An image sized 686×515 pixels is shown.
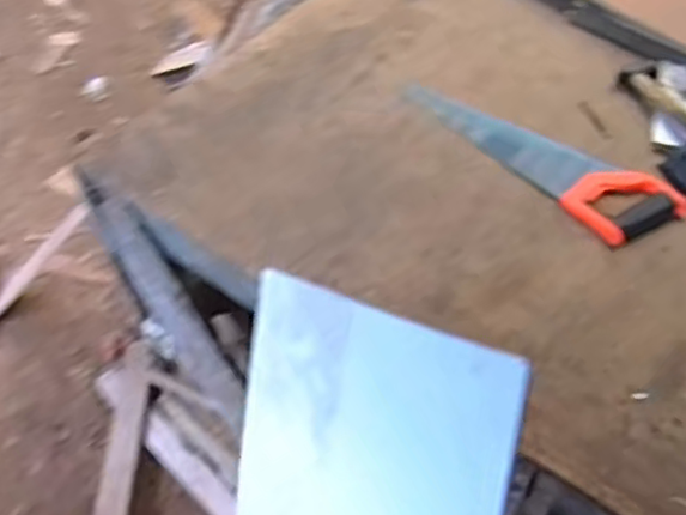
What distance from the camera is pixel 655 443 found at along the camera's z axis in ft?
2.634

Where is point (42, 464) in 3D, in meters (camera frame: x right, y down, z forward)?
(-0.629, 0.442, 1.796)

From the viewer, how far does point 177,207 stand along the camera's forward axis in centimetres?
100.9

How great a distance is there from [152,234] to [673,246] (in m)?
0.680

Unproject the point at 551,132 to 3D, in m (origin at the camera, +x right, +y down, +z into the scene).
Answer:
(0.305, -0.185, 1.130)

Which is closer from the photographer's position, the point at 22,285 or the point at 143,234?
the point at 143,234

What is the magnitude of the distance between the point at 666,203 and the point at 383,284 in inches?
15.17

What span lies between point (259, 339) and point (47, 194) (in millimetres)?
1775

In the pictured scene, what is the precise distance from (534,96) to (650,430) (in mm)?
552

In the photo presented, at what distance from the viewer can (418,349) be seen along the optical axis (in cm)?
56.7

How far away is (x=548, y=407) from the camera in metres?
0.836

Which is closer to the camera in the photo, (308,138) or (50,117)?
(308,138)

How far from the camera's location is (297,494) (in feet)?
2.361

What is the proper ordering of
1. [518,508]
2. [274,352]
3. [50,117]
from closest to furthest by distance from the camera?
[274,352]
[518,508]
[50,117]

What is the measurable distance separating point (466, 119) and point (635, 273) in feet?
1.062

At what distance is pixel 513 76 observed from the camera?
3.858 ft

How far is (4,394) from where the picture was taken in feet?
6.325

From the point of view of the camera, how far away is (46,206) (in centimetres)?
240.9

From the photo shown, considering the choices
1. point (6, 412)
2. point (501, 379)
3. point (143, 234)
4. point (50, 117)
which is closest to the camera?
point (501, 379)

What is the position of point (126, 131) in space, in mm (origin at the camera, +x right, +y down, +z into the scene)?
(-276, -164, 1093)

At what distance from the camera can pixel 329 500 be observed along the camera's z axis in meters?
0.666

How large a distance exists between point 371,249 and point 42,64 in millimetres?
1965

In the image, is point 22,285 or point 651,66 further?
point 22,285
